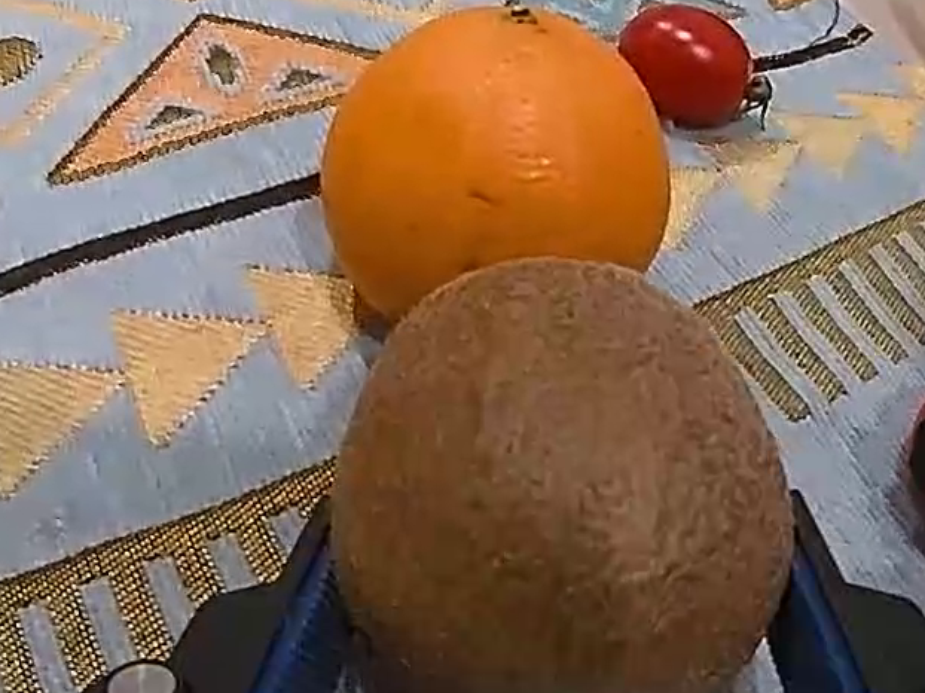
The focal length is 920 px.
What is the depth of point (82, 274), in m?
0.151
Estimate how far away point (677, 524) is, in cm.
8.5
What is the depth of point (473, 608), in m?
0.084
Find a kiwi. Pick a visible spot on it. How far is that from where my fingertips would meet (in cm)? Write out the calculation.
Where the fingertips would meet: at (551, 523), depth ≈ 13.1 cm
Kiwi: at (556, 503), depth ≈ 8.4 cm
Ahead = object depth − fingertip depth = 8.4 − 13.1 = -4.7 cm
Right of the fingertips ≈ 0.1 cm
Down from the fingertips ≈ -1.4 cm
Distance = √(ahead² + right² + down²) = √((-4.7)² + 0.1² + (-1.4)²) = 4.9 cm
